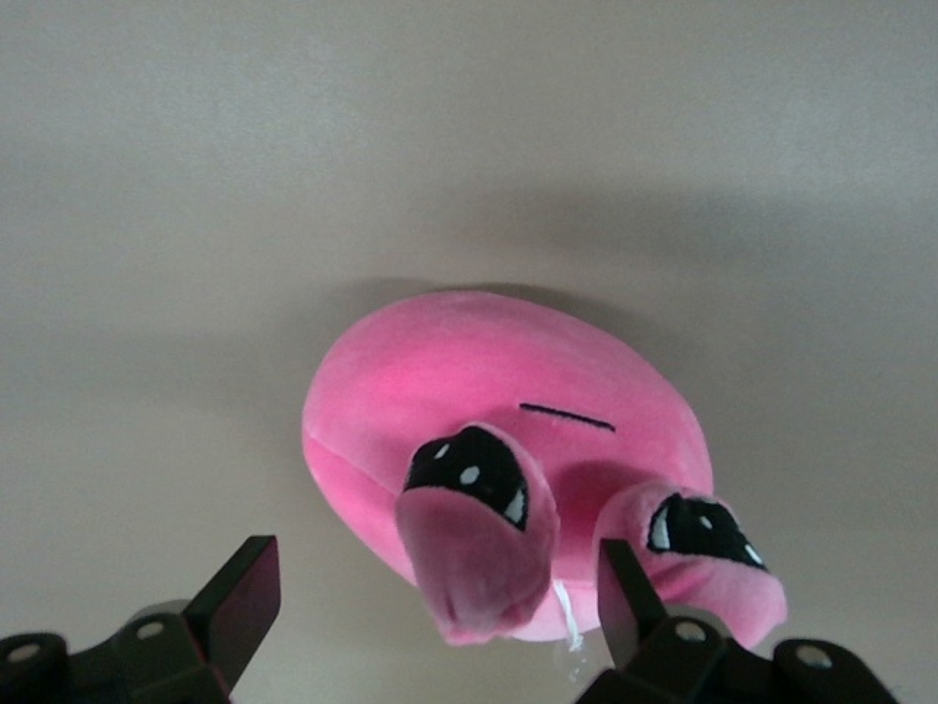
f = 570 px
- What is the lateral distance, with direction, from the gripper tips to the small pale pink plush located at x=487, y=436?
- 0.014 m right
- In the robot's wrist image, does the tool tip move up or down to aim at the small pale pink plush?
- up
